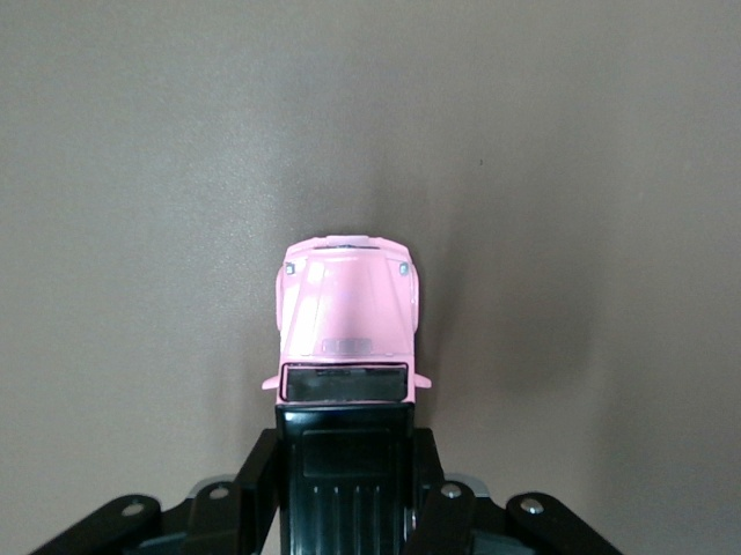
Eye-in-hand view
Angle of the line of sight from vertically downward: 6°
